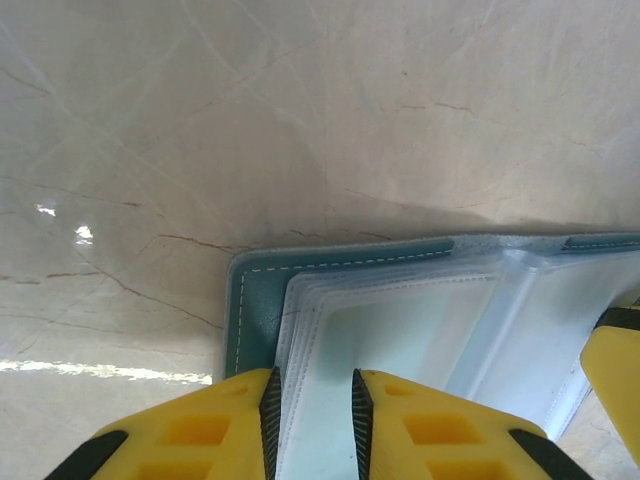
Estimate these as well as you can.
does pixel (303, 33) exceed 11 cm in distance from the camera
no
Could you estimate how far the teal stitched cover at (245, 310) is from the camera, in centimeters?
9.4 cm
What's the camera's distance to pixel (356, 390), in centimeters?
8.7 cm
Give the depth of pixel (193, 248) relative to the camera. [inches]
3.4 in
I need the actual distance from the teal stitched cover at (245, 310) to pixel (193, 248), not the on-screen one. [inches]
0.8 in
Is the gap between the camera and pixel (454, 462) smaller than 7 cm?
yes
